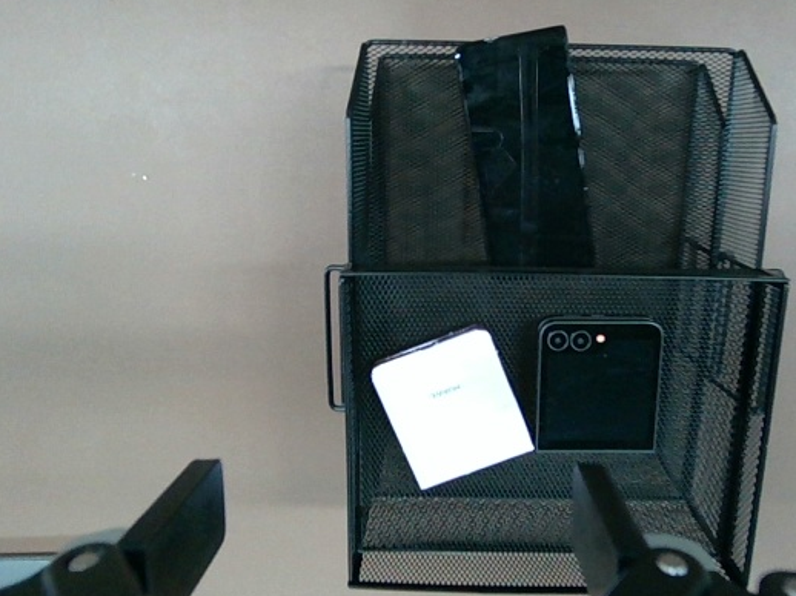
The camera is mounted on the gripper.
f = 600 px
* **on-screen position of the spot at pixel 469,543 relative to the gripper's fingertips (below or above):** Below.
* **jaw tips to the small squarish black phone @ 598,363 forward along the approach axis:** 7.1 in.
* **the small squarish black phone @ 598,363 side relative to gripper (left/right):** Right.
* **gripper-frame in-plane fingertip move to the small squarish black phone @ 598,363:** Right 4.0 in and down 0.8 in.
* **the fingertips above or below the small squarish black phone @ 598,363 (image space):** Below.
